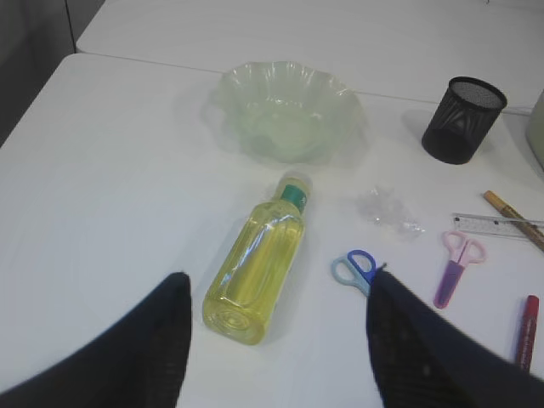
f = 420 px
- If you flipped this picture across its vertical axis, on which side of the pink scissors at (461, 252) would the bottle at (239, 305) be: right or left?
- Right
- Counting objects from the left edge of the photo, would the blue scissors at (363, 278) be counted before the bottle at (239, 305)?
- No
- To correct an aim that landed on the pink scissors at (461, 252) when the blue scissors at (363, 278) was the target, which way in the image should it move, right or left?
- Left
